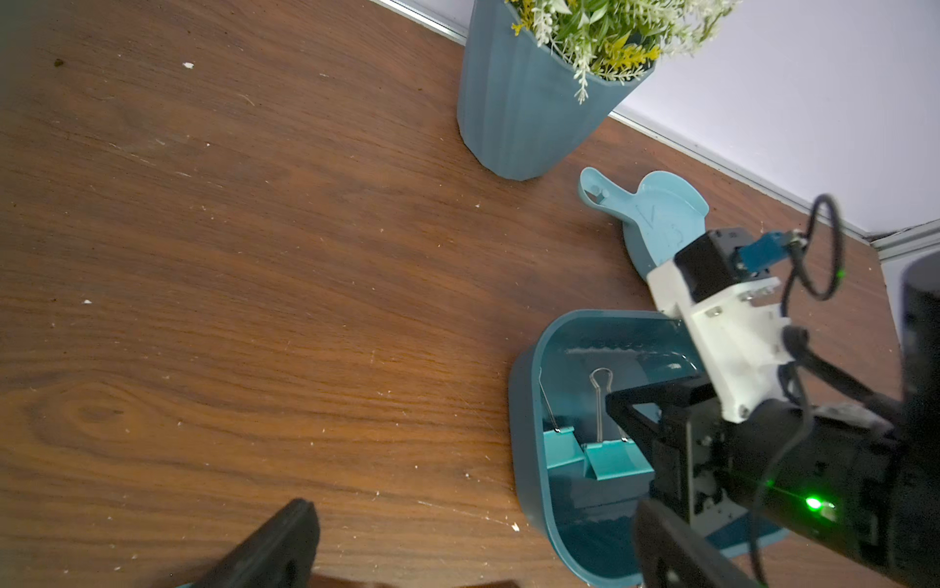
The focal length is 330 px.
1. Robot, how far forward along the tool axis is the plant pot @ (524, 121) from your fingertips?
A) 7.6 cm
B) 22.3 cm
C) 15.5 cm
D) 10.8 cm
B
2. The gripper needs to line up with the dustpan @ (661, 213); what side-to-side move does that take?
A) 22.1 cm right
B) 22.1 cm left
A
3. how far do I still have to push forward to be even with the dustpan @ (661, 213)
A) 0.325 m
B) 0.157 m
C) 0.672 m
A
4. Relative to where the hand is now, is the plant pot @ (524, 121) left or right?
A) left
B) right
B
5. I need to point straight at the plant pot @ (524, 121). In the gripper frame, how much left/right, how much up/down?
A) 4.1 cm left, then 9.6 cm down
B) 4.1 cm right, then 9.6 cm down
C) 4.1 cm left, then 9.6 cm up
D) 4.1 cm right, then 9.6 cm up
D
